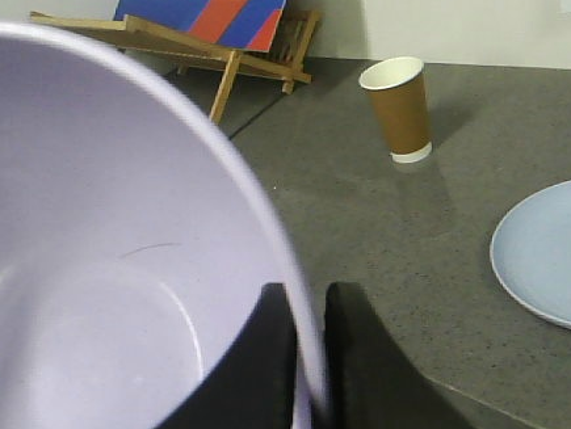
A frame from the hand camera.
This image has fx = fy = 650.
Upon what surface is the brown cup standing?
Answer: On the grey speckled surface
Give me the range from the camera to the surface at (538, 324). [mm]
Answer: 628 mm
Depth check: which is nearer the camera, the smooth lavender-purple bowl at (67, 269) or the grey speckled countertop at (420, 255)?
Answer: The smooth lavender-purple bowl
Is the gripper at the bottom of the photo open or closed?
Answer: The gripper appears to be closed on the rim of the lavender dish.
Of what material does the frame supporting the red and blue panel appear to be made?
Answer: The frame appears to be made of wood.
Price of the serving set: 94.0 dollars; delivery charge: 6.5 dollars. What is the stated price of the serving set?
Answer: 94.0 dollars
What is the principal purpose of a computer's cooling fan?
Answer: A cooling fan moves air through the computer to carry heat away from its components.
